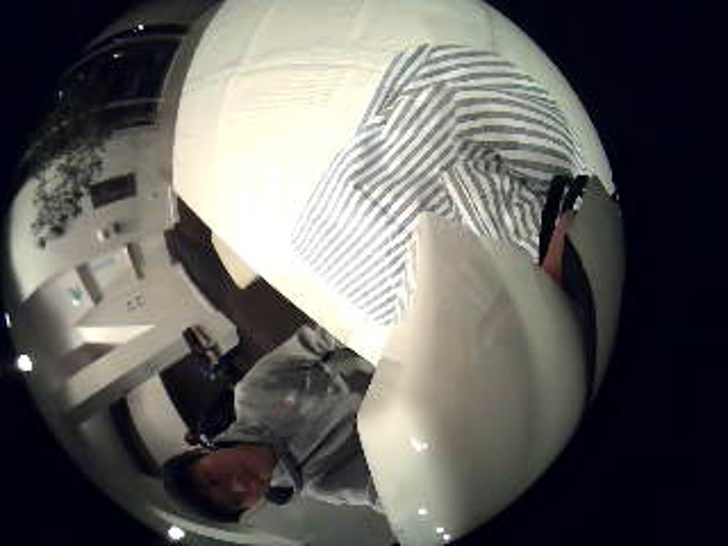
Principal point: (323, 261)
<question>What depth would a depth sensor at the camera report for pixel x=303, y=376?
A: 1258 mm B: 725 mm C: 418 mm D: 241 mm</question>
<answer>C</answer>
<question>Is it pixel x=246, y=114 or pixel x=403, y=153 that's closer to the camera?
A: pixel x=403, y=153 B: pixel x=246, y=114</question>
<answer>A</answer>
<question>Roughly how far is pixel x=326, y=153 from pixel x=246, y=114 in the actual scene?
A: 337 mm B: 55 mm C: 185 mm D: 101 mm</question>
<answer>C</answer>
